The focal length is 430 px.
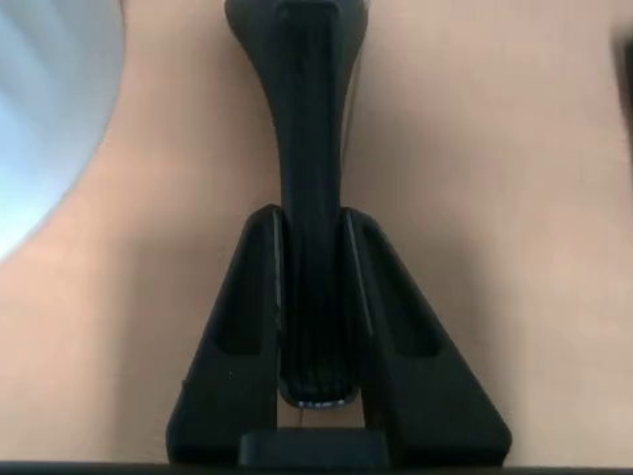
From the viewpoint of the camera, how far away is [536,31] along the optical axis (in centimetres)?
16.5

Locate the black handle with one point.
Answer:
(305,172)

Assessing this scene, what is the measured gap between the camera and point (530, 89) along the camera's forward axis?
0.160 meters

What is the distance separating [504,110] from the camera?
158 mm

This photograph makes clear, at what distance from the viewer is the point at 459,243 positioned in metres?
0.147

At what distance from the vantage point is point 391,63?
0.160 metres

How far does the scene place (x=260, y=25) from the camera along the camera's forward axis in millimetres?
142

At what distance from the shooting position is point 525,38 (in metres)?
0.165

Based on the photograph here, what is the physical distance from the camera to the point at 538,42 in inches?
6.47
